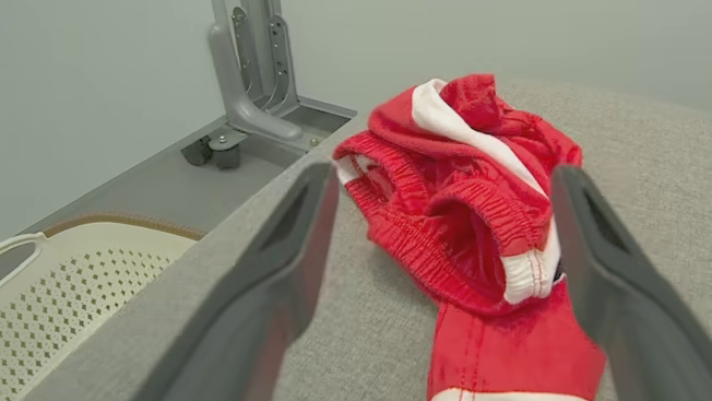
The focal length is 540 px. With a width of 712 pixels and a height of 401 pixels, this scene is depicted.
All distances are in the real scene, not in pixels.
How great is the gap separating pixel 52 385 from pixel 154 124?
0.656 m

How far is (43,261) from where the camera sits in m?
0.672

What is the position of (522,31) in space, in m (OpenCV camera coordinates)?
(0.247, -0.252, 0.745)

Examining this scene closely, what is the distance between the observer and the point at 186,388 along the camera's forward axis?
0.069 m

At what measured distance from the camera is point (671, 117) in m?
0.391

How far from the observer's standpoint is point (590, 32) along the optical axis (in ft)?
2.262

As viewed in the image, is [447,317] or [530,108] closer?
[447,317]

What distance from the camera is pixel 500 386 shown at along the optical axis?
0.662ft

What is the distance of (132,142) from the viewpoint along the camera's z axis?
0.849 meters

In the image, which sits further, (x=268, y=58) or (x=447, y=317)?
(x=268, y=58)

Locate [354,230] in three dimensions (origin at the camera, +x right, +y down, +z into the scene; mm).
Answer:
(0, 17, 316)

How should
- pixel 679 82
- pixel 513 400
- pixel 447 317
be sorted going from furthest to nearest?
pixel 679 82 > pixel 447 317 > pixel 513 400

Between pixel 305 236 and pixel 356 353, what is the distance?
0.579 ft

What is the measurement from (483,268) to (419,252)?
0.102 ft

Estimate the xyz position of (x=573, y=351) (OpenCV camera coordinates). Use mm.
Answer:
(87, 60, 208)

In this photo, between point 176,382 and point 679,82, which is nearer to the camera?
point 176,382

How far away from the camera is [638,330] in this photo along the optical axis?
0.226ft

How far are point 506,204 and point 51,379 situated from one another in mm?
227

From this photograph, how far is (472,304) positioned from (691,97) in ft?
2.008

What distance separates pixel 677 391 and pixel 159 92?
883 mm

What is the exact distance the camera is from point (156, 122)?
0.870 metres

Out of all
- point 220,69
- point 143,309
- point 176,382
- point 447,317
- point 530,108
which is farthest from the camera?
point 220,69

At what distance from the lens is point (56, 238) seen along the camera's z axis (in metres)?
0.674
